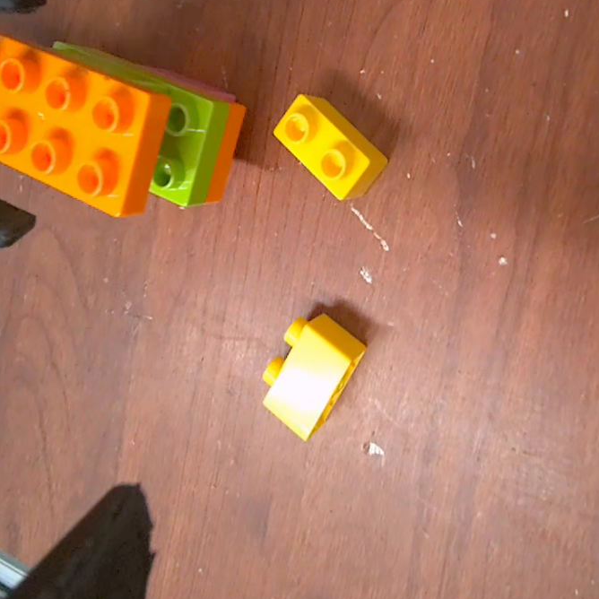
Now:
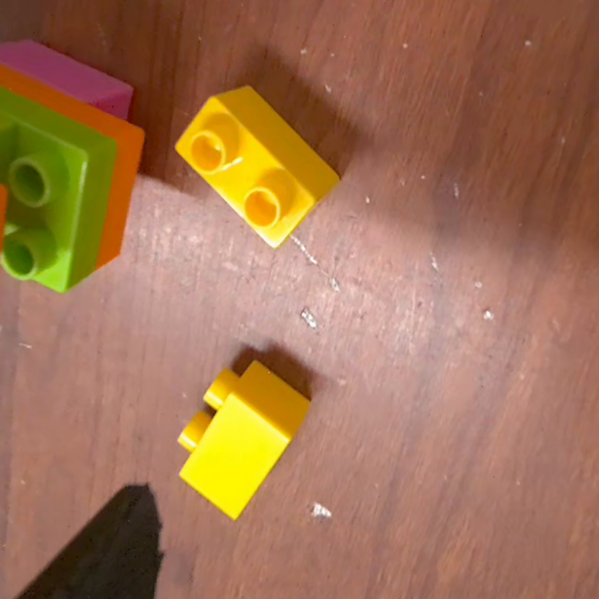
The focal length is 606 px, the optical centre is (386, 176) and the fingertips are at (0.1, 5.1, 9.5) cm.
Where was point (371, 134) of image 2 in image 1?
[410, 127]
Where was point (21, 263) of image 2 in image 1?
[162, 180]
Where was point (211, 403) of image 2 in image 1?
[288, 341]
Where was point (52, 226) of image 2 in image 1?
[184, 156]
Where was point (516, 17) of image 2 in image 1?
[508, 34]
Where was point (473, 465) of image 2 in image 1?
[498, 395]
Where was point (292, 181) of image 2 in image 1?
[354, 148]
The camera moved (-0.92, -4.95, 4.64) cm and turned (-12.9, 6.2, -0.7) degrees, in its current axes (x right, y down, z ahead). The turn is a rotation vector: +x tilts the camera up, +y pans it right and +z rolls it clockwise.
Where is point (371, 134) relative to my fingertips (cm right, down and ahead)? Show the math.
In image 1: (410, 127)
Lens distortion: small
Without the rotation = (410, 127) rotated by (12.9, -6.2, 0.7) degrees = (345, -16)
Shift in y = -16 - 134 = -150 px
Pixels from centre = -16 - 176 = -192 px
Depth = (focal length * move down - pixels from centre * move ahead) / shift = (606 * (-4.95) - (-192) * 4.64) / (-150) = (-2999.7 - (-890.88)) / (-150) = -2108.82 / (-150) = 14.1 cm
Right of the camera = (x - centre x) * depth / focal length = (371 - 386) * 14.1 / 606 = -0.3 cm
Down from the camera = (y - centre y) * depth / focal length = (134 - 176) * 14.1 / 606 = -1.0 cm
From the fingertips = (right, down, depth) - fingertips = (-0.3, -1.0, 14.1) - (0.1, 5.1, 9.5) = (-0.4, -6.1, 4.6) cm
Would closing now pinch that exact spot? no
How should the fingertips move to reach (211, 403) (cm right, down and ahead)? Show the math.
In image 1: (288, 341)
Lens distortion: small
Without the rotation = (288, 341) rotated by (12.9, -6.2, 0.7) degrees = (222, 201)
Shift in y = 201 - 403 = -202 px
Pixels from centre = 201 - 176 = 25 px
Depth = (focal length * move down - pixels from centre * move ahead) / shift = (606 * (-4.95) - 25 * 4.64) / (-202) = (-2999.7 - 116) / (-202) = -3115.7 / (-202) = 15.4 cm
Right of the camera: about -4.4 cm
Down from the camera: about 5.4 cm
From the fingertips = (right, down, depth) - fingertips = (-4.4, 5.4, 15.4) - (0.1, 5.1, 9.5) = (-4.5, 0.3, 5.9) cm
Would closing now pinch that exact spot? no
